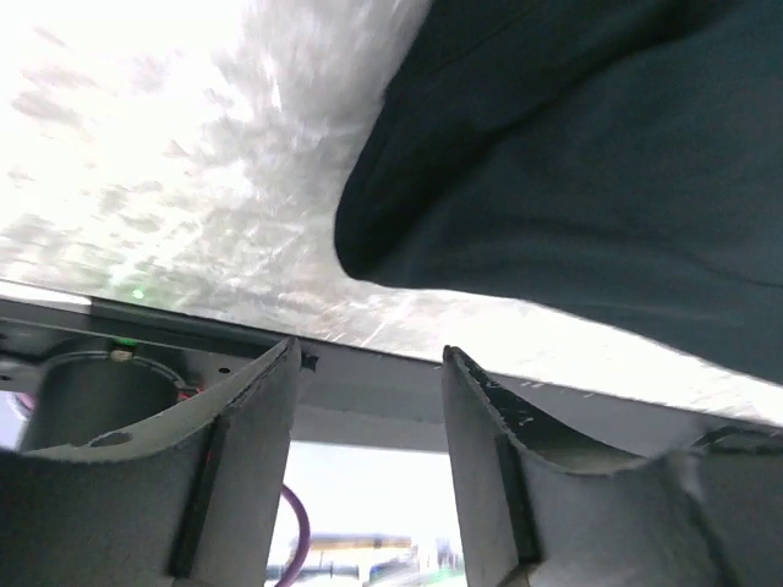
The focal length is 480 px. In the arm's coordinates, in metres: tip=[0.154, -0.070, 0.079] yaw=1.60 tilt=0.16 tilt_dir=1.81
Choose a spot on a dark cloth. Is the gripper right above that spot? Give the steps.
Dark cloth: at (571, 155)
Going straight down, the gripper lands at: (351, 215)
Error right in the picture ~ 0.086 m
Error up in the picture ~ 0.023 m
Picture right, in the arm's axes = (cos(yaw), sin(yaw)) = (cos(1.60), sin(1.60)) = (-0.029, 1.000)
Picture up, in the arm's axes = (-sin(yaw), cos(yaw)) = (-1.000, -0.029)
Move = error right * picture right + error up * picture up = 0.086 * (-0.029, 1.000) + 0.023 * (-1.000, -0.029) = (-0.025, 0.085) m
Target = tip + move = (0.154, -0.070) + (-0.025, 0.085) = (0.129, 0.015) m
Length of the move = sqrt((-0.025)**2 + 0.085**2) = 0.089 m
Lined up (within 0.02 m)? 0.089 >= 0.02, so no
